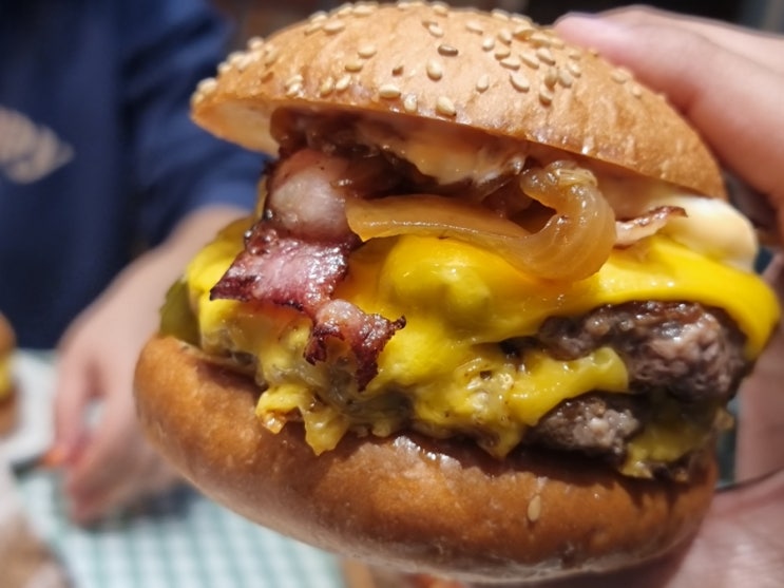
* **Euclidean distance the bottom bun at <406, 486> to the bacon strip at <307, 292>:** 0.04 meters
* **range to the bacon strip at <307, 292>:** 0.23 meters
* **est. distance the caramelized onion at <502, 235> to the spot at <536, 473>:** 0.04 meters
* **the caramelized onion at <502, 235> observed depth:** 0.23 meters
* **deeper object, the spot at <667, 82> vs the spot at <530, 140>:** the spot at <667, 82>
* **the bottom bun at <406, 486> depth from viewpoint:** 0.23 meters
